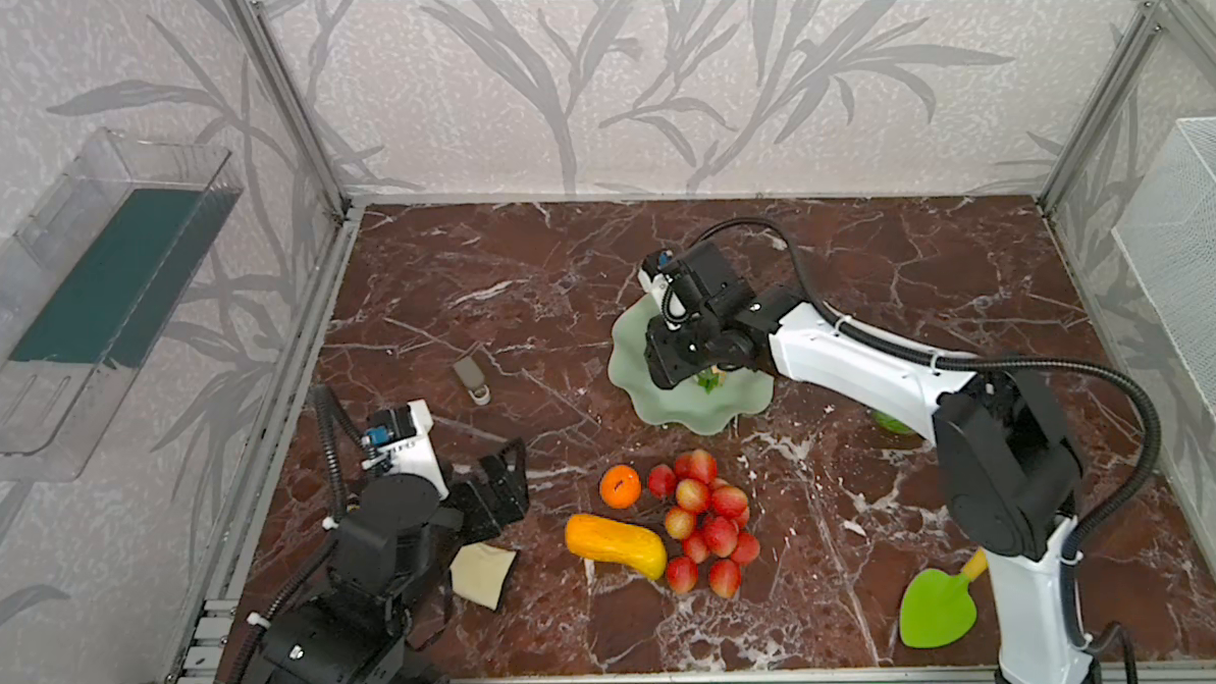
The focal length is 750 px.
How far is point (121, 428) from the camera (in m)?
0.795
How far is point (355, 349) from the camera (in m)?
1.055
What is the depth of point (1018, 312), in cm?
109.9
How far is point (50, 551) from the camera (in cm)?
70.5
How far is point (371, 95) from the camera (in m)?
1.119
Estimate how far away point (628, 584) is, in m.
0.855
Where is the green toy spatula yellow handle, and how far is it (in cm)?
(939, 608), 83.6 cm
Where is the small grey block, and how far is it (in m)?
(472, 377), 0.986 m
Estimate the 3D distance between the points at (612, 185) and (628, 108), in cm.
15.9
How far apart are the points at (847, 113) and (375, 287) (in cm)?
76.7
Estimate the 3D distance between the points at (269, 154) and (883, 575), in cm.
99.5
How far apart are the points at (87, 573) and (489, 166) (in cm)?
73.1
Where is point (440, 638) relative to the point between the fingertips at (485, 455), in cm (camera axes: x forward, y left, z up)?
-14.3, 0.4, -11.6
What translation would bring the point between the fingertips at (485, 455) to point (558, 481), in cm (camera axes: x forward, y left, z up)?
16.8, -5.1, -7.5
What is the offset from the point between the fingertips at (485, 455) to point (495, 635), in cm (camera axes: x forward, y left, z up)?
5.5, 0.2, -21.1
